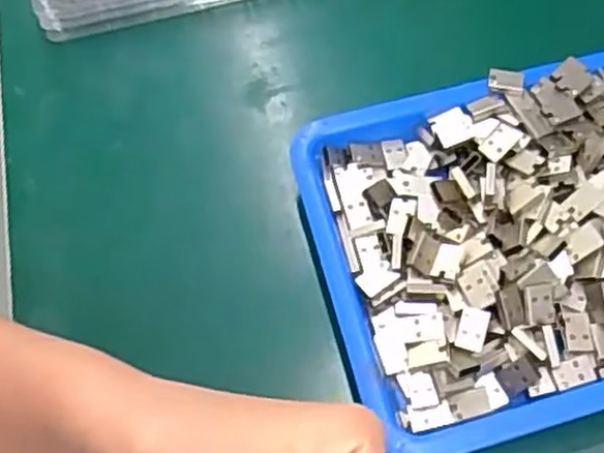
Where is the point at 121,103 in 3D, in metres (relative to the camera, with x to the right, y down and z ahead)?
(-0.100, -0.069, 0.435)

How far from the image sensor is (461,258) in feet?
1.15

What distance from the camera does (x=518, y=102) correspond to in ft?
1.26

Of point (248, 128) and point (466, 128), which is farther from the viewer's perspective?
point (248, 128)

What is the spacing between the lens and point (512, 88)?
38.3cm

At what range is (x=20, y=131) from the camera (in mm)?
427

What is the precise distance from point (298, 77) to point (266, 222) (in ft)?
0.31

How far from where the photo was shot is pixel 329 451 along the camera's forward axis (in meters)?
0.24

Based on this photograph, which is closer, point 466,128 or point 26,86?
point 466,128

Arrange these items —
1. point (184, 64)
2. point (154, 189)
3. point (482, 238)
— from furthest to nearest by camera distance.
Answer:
1. point (184, 64)
2. point (154, 189)
3. point (482, 238)

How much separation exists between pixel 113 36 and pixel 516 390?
303mm

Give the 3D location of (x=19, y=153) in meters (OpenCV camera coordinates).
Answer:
(-0.150, -0.040, 0.420)

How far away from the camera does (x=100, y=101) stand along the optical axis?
1.431ft

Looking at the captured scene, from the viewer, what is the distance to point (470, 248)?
350 mm

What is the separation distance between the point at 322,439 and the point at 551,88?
23.0cm

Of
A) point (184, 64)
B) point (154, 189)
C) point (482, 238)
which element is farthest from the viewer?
point (184, 64)

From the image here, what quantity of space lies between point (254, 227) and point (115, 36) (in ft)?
0.52

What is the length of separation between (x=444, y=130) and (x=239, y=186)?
0.11 metres

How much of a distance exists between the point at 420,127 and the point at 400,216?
0.06 m

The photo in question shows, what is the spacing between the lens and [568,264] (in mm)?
339

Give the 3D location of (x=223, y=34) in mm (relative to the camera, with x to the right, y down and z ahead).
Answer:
(-47, -116, 460)

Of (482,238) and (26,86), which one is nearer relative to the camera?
(482,238)

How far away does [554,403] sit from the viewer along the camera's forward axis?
0.32 meters
